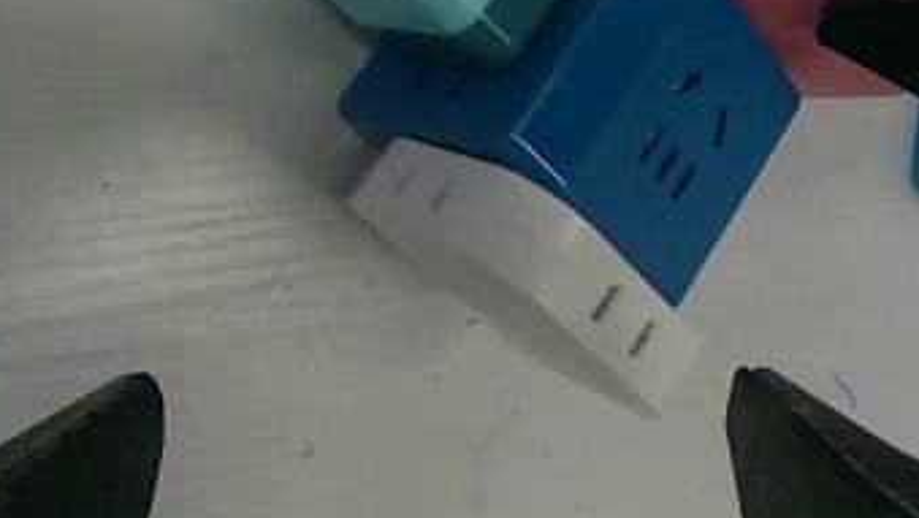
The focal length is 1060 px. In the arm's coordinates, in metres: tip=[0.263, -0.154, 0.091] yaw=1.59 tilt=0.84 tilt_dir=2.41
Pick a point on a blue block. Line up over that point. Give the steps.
Blue block: pixel (646, 104)
Where the gripper would land: (209, 240)
Error right in the picture ≈ 0.060 m
Error up in the picture ≈ 0.030 m
Picture right, in the arm's axes = (cos(yaw), sin(yaw)) = (cos(1.59), sin(1.59)) = (-0.019, 1.000)
Picture up, in the arm's axes = (-sin(yaw), cos(yaw)) = (-1.000, -0.019)
Move = error right × picture right + error up × picture up = 0.060 × (-0.019, 1.000) + 0.030 × (-1.000, -0.019) = (-0.031, 0.059) m
New position = tip + move = (0.263, -0.154) + (-0.031, 0.059) = (0.232, -0.095) m
Length of the move = √((-0.031)² + 0.059²) = 0.067 m
Lined up to begin with (within 0.02 m)? 0.067 ≥ 0.02, so no
